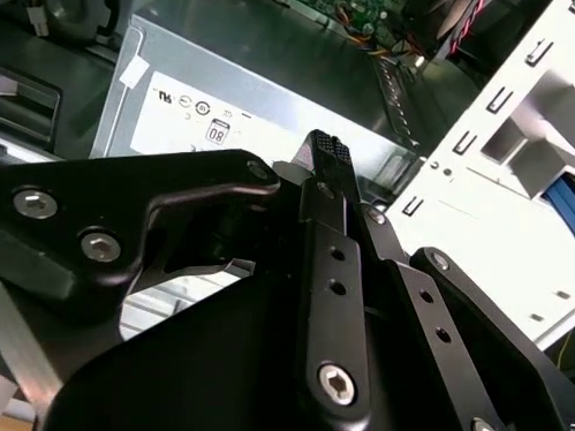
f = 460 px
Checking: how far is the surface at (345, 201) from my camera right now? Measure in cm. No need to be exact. The surface at (345, 201) sits about 12 cm away.
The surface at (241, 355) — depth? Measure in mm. 73 mm or so.
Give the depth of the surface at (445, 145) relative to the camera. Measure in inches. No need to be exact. About 8 in.
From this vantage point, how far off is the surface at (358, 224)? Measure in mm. Looks like 122 mm.
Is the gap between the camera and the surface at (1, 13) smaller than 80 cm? yes
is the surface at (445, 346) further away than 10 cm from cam no
